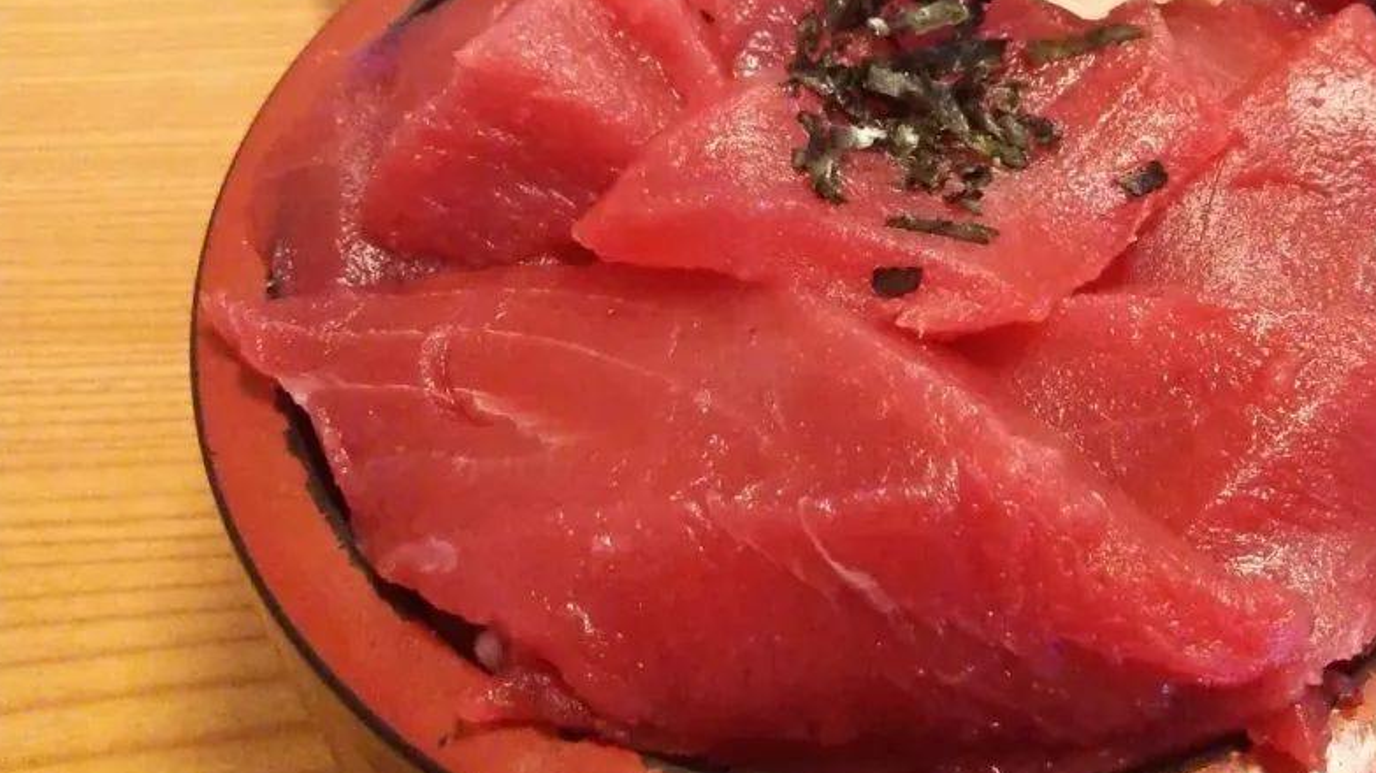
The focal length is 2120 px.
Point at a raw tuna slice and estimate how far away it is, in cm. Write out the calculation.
Location: (844, 245)
Opposite edges: (580, 239), (1218, 150)
Apparent span = sqrt((1218 - 580)**2 + (239 - 150)**2) = 644 px
Physical span ~ 8.2 cm
Depth = focal length * physical span / apparent span = 2120 * 8.2 / 644 = 27.0 cm
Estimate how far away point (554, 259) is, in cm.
28.3
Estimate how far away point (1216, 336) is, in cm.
26.3
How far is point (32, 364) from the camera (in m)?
0.35
